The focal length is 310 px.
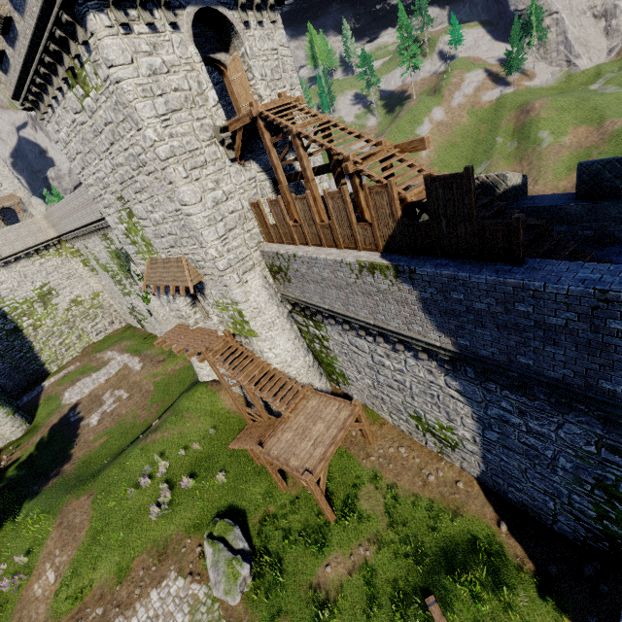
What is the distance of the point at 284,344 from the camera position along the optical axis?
1655 cm

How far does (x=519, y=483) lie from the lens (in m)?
10.8

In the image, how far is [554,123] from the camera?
49594 millimetres

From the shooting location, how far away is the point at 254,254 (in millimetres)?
15648

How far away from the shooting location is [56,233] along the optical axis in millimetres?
36125

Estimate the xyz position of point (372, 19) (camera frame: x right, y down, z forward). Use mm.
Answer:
(15242, -71892, 76812)

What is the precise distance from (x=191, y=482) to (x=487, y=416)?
1581 centimetres

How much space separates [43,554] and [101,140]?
21222 mm

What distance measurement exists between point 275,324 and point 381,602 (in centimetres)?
1177

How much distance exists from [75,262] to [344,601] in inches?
1731

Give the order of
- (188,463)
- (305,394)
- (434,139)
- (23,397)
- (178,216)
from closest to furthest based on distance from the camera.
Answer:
(178,216) < (305,394) < (188,463) < (23,397) < (434,139)

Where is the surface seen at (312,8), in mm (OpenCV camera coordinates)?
(358, -74407, 76438)

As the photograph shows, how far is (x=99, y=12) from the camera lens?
1024cm

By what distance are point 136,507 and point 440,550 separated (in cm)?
1568

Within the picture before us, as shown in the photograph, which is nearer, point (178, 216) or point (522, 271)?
point (522, 271)

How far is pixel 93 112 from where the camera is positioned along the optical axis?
43.1ft

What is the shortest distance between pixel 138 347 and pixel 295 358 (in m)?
26.2

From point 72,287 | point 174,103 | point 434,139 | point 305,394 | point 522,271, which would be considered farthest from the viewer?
point 434,139

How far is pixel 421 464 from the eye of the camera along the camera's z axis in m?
14.2

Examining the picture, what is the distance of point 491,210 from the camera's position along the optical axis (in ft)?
27.0

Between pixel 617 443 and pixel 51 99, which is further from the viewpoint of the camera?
pixel 51 99

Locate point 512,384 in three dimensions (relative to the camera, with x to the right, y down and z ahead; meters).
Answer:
(5.50, 2.00, 8.48)

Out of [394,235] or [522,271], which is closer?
[522,271]
